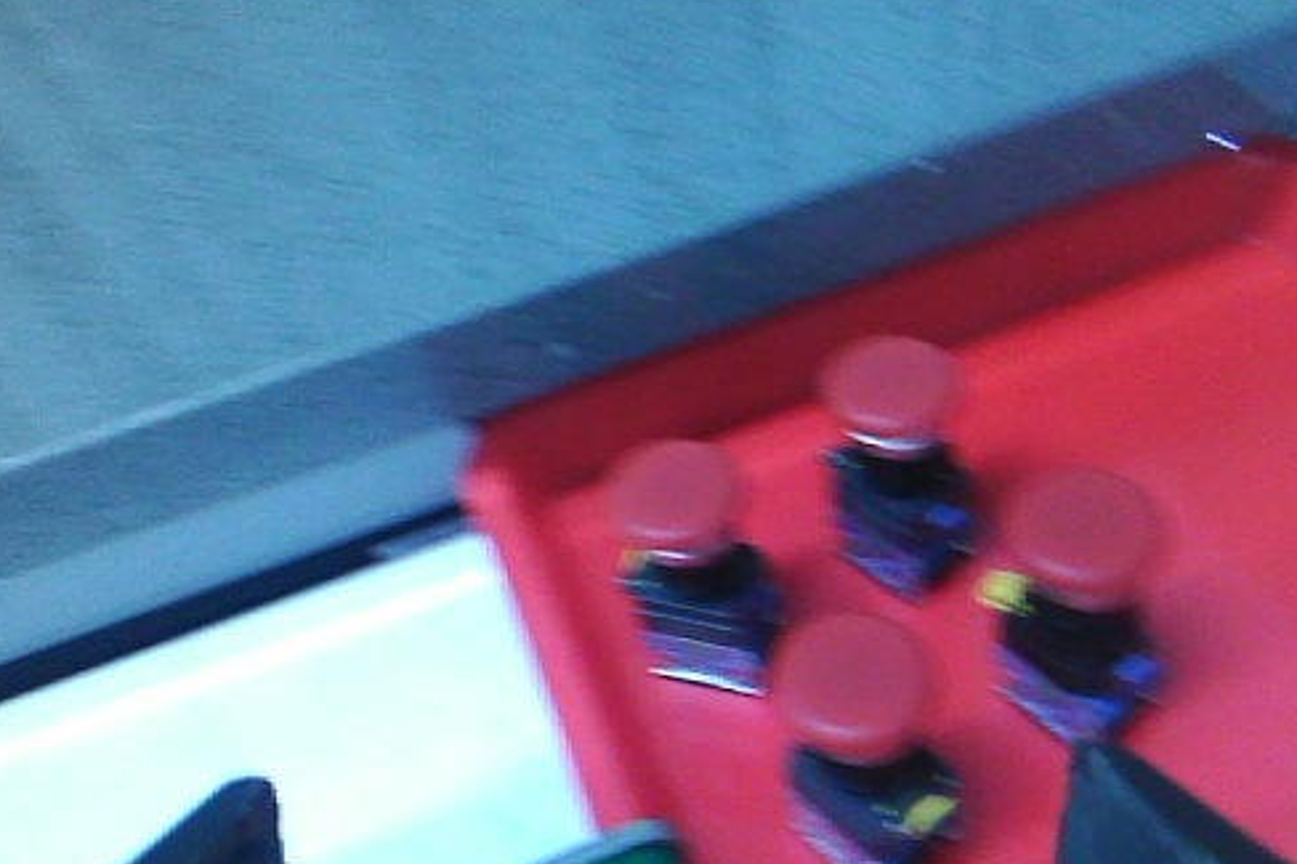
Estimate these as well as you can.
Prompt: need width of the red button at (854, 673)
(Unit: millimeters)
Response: 36

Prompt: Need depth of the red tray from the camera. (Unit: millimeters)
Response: 455

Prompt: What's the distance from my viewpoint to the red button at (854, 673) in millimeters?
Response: 300

